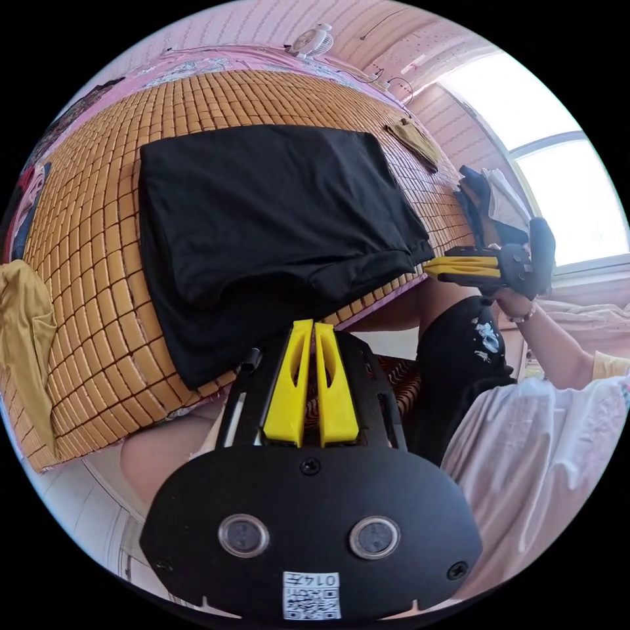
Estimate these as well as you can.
The z-distance from the camera to the point at (197,234) is 16.6 cm.
The z-distance from the camera to the black short sleeve at pixel (262,217) is 20.1 cm.
The z-distance from the camera to the point at (268,281) is 19.8 cm.
The z-distance from the camera to the point at (459,217) is 48.5 cm.
The z-distance from the camera to the point at (397,208) is 30.9 cm.
The z-distance from the camera to the point at (190,294) is 16.2 cm.
The distance between the lens and the point at (450,390) is 26.1 cm.
